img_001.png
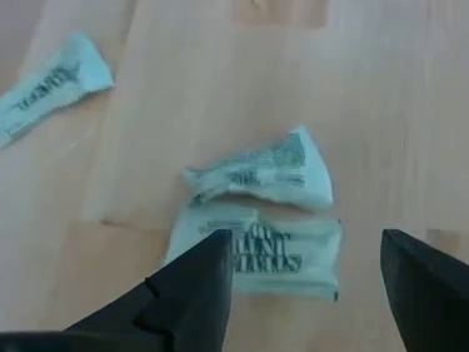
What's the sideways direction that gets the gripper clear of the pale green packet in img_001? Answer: right
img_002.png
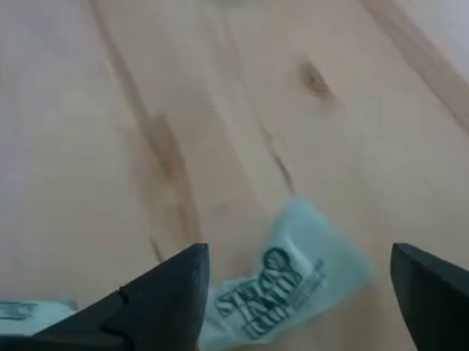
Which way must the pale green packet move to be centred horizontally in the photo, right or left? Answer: left
